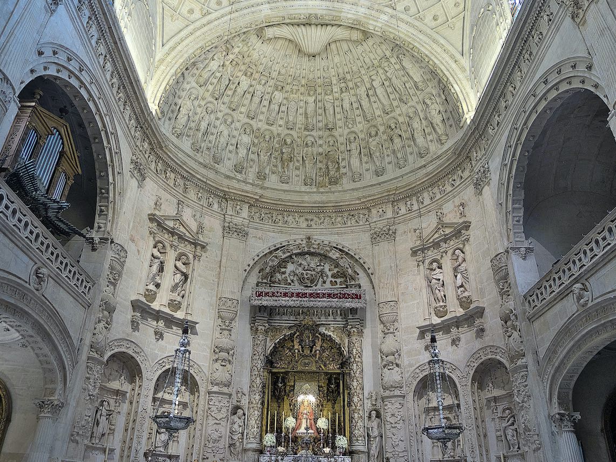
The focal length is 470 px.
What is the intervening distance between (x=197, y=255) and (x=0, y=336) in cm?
721

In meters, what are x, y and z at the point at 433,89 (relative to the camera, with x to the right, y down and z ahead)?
(5.30, -5.97, 19.95)

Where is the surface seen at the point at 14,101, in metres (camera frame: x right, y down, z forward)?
(-5.74, -2.53, 9.29)

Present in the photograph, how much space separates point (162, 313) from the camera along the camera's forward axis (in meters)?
16.4

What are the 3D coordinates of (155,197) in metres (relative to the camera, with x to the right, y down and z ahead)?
(-5.69, -1.24, 17.69)

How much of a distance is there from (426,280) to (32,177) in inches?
527

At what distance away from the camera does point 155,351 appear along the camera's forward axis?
16.1m

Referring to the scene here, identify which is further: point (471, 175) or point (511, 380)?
point (471, 175)

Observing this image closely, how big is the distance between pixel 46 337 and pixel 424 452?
1216 cm

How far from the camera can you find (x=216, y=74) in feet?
66.9

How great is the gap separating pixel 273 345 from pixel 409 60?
13.2m

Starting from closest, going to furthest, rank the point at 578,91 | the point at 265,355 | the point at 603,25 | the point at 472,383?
the point at 603,25, the point at 578,91, the point at 472,383, the point at 265,355

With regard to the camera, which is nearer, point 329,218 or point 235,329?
point 235,329

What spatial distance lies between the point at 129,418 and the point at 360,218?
39.0 ft

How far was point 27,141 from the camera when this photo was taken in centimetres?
1177

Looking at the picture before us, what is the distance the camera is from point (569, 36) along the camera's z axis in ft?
37.3

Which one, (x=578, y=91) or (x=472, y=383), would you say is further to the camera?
(x=472, y=383)

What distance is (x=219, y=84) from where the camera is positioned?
20603 mm

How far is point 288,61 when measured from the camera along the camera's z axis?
846 inches

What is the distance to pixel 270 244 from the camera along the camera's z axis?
20.5 metres

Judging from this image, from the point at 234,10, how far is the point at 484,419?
1760cm

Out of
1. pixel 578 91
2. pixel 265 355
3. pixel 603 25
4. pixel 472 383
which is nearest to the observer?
pixel 603 25

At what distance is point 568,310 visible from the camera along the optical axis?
440 inches
